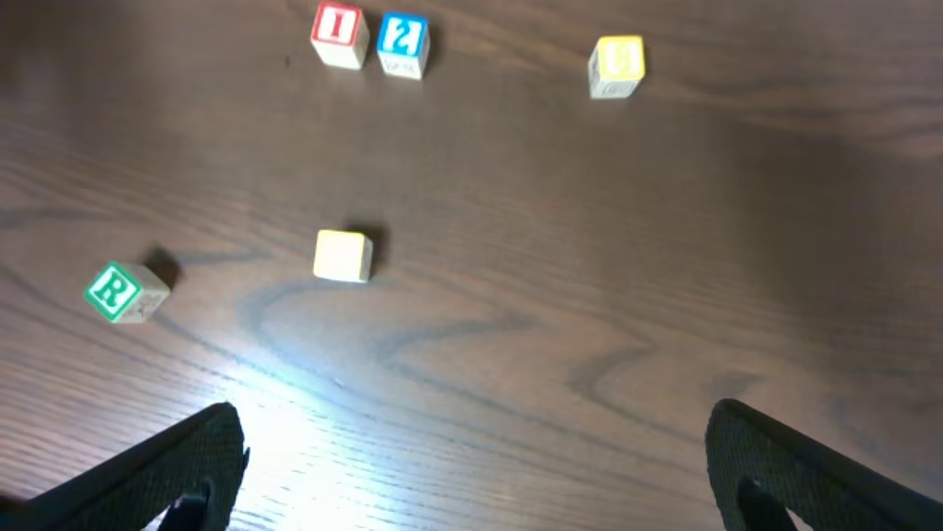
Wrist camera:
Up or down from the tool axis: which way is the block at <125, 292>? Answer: Move down.
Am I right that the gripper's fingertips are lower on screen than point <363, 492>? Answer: No.
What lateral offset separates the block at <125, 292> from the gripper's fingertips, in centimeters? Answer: Something like 22.2 cm to the left.
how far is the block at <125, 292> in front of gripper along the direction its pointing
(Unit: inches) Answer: Still 7.8 in.
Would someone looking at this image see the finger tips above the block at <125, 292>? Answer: No.
